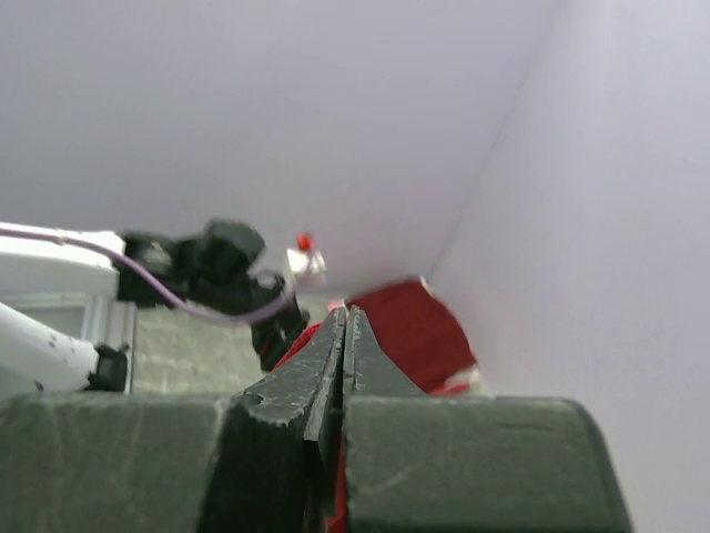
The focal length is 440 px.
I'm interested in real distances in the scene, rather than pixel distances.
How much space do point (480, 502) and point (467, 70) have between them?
0.884 m

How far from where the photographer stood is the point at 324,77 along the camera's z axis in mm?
734

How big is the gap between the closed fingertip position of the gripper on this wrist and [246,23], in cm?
64.3

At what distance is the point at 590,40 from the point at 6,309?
95.3 cm

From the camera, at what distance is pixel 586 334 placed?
0.745 meters

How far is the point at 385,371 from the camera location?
9.1 cm

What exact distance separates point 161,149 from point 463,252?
2.269 feet

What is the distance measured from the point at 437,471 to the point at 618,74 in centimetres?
83.4

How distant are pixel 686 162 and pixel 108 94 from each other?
844 millimetres

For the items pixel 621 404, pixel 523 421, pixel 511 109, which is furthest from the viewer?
pixel 511 109

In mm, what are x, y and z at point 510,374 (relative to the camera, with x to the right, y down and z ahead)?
(307, 231, 909)

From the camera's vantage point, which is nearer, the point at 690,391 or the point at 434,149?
the point at 690,391

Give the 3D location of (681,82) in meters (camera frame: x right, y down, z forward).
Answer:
(0.445, -0.254, 0.604)

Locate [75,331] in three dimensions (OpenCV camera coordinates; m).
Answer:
(-0.542, 0.126, 0.813)

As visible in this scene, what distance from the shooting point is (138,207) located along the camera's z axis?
2.593 feet

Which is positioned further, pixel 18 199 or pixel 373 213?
pixel 373 213

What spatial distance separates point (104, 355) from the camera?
63.1cm

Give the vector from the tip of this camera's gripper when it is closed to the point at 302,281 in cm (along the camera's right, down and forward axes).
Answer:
(-7.4, 0.4, 41.2)

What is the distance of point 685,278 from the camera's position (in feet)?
1.973

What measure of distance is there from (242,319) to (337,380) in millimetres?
489

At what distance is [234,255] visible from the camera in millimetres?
499

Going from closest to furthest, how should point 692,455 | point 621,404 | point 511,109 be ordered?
point 692,455 < point 621,404 < point 511,109

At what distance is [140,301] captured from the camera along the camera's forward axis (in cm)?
50.7

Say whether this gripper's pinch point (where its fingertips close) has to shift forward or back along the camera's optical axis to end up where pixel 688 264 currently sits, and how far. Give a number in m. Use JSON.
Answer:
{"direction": "forward", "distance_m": 0.449}

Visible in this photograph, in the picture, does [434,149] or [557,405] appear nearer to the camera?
[557,405]

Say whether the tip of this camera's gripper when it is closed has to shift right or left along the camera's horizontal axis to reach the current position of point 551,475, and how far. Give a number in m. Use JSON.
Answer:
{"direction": "right", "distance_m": 0.018}

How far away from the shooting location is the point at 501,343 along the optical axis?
0.935 m
